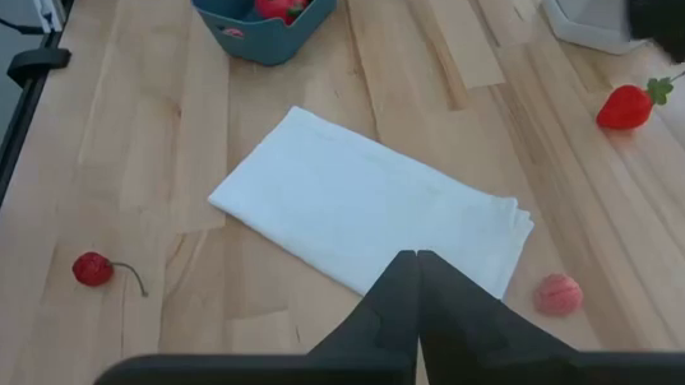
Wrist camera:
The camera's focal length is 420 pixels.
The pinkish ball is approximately 1.2 in in width.
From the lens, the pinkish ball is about 10.8 in away.
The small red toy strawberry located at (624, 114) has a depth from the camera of 13.8 in.
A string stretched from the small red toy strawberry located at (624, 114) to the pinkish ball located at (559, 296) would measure 7.1 in.
